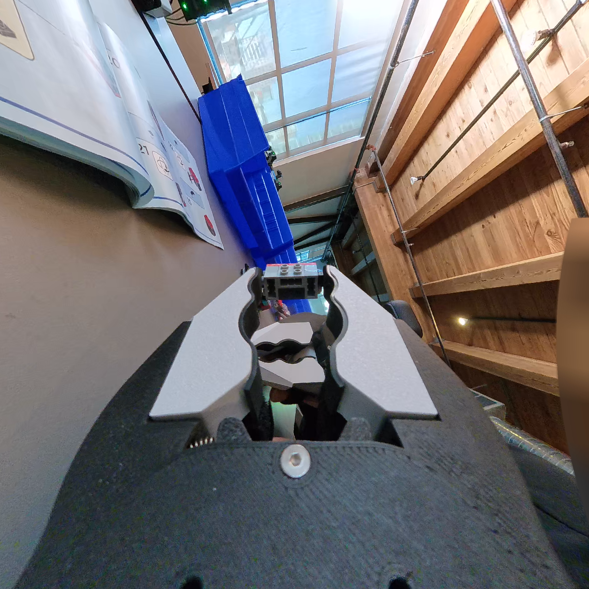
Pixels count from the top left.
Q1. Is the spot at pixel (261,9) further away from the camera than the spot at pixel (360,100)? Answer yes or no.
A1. no

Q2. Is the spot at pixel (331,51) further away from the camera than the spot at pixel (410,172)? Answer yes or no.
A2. no

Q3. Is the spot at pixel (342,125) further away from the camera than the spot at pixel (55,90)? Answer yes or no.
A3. yes

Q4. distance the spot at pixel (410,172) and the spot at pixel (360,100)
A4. That's roughly 1.51 m.

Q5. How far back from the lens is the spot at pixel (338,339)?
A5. I'd estimate 0.08 m.

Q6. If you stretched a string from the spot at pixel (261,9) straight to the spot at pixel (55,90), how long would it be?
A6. Close to 3.37 m.

